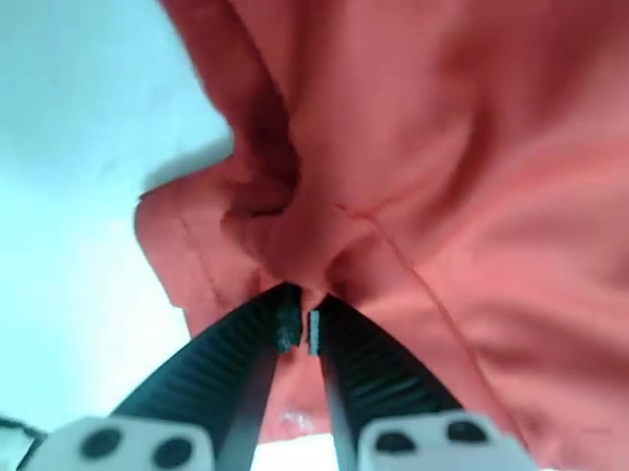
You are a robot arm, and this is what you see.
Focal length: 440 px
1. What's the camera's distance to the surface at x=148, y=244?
about 5.5 inches
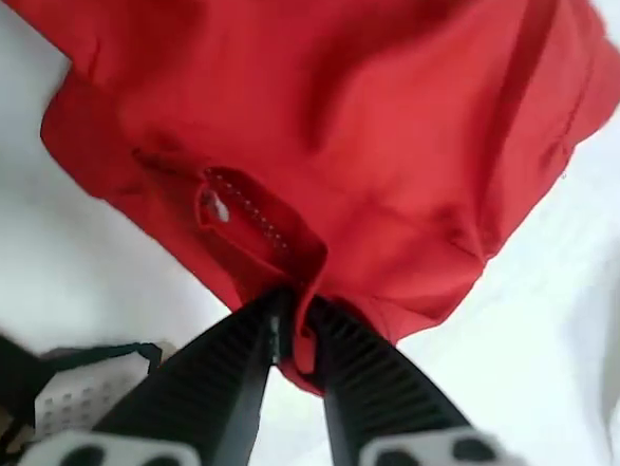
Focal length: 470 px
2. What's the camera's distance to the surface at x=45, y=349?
about 9.9 inches
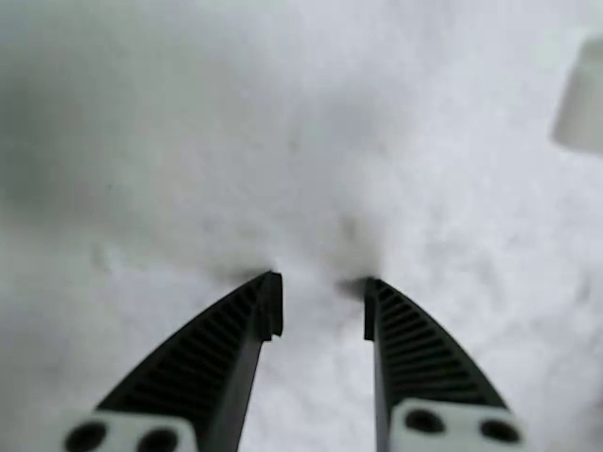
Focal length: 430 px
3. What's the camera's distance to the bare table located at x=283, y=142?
about 4.9 inches
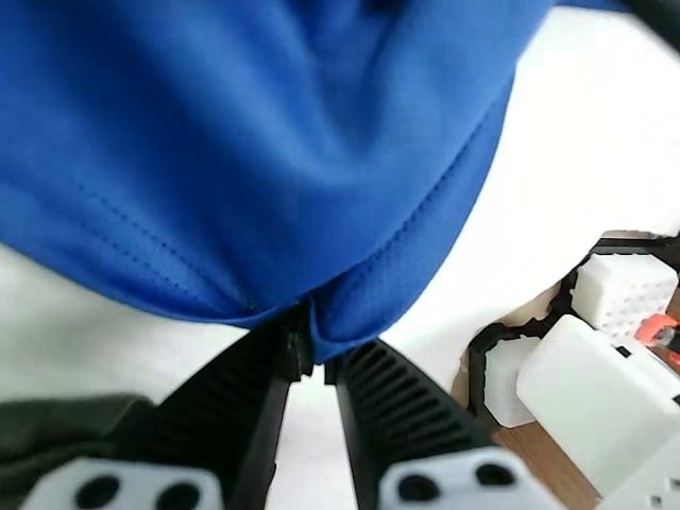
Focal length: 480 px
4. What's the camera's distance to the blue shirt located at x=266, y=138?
about 4.1 inches
